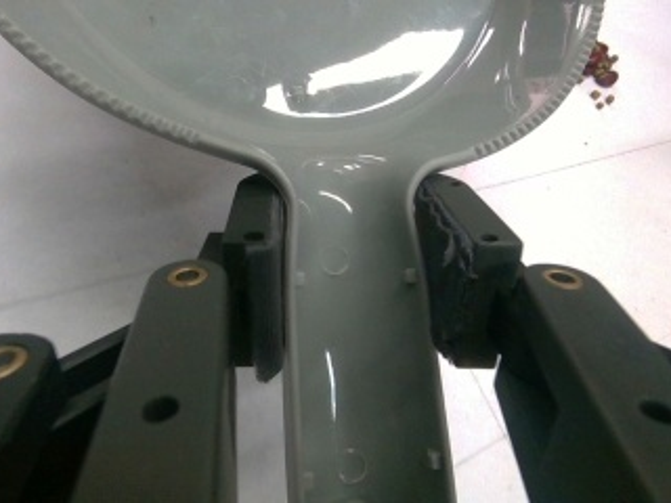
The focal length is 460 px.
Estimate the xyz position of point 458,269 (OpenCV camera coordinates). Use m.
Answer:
(0.021, 0.003, 0.081)

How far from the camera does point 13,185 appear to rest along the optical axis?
140 mm

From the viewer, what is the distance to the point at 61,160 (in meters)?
0.15

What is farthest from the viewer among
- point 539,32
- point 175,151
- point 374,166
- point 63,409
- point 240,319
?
point 175,151

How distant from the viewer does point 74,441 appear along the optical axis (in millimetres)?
59

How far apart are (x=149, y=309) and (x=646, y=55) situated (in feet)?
1.30

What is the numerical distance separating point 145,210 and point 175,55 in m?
0.06

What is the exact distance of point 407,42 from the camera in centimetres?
13.8

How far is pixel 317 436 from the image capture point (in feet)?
0.27

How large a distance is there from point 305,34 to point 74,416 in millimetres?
112

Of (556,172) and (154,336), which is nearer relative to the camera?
(154,336)

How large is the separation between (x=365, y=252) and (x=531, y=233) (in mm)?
141

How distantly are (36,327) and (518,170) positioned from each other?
0.21m

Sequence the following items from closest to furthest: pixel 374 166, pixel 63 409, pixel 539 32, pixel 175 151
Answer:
1. pixel 63 409
2. pixel 374 166
3. pixel 539 32
4. pixel 175 151

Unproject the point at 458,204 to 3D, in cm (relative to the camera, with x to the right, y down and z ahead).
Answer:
(2.4, -0.9, 8.9)

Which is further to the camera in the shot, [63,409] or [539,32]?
[539,32]

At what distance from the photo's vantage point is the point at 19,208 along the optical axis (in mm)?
137

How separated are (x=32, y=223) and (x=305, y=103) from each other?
0.301 feet

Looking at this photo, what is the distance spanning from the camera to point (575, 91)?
27.8 centimetres

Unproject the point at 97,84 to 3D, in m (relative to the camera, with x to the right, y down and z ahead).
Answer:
(-0.045, -0.031, 0.083)

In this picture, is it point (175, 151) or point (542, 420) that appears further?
point (175, 151)

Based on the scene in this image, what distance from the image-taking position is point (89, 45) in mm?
100

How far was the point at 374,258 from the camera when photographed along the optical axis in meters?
0.10
